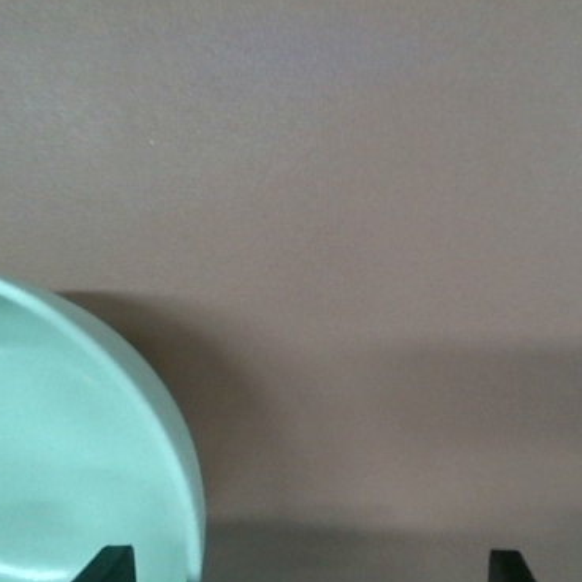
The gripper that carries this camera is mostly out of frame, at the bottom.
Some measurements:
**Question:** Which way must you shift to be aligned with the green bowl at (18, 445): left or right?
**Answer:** left

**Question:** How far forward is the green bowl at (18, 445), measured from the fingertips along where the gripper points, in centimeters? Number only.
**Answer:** 3.9

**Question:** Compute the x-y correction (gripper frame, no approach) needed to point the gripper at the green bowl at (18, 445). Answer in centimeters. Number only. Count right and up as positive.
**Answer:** (-10.0, 2.1)

